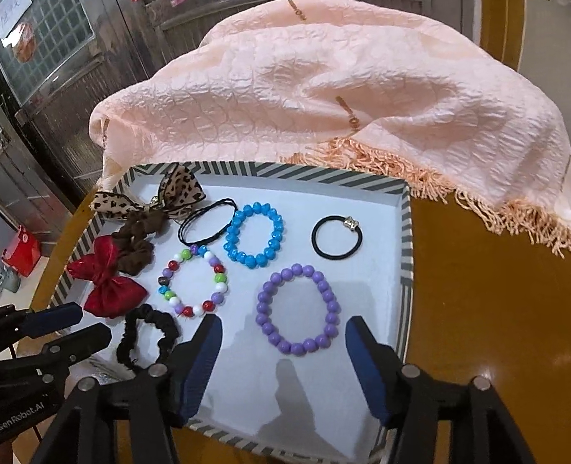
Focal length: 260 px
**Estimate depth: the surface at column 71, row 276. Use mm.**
The depth is 213 mm.

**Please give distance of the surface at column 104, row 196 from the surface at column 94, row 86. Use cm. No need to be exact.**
Looks like 68 cm.

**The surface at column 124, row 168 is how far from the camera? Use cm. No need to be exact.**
Close to 32 cm.

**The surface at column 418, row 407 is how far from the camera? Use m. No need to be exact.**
It's 0.05 m away.

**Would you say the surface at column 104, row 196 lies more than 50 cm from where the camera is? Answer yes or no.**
no

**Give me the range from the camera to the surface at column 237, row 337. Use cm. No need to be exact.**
About 18 cm.

